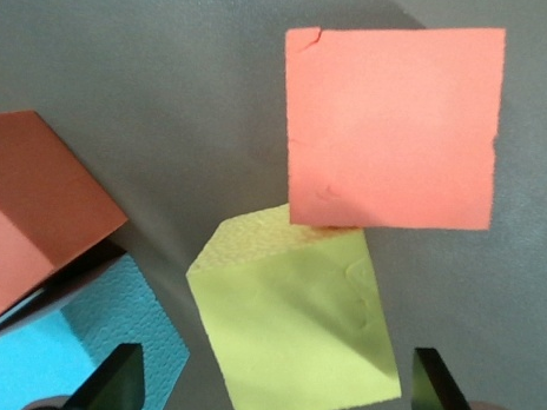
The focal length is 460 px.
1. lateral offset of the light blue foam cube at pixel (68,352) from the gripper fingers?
2.9 in left.
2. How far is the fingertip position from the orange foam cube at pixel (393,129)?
3.7 in.
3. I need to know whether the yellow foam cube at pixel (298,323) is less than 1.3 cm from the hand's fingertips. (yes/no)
No.
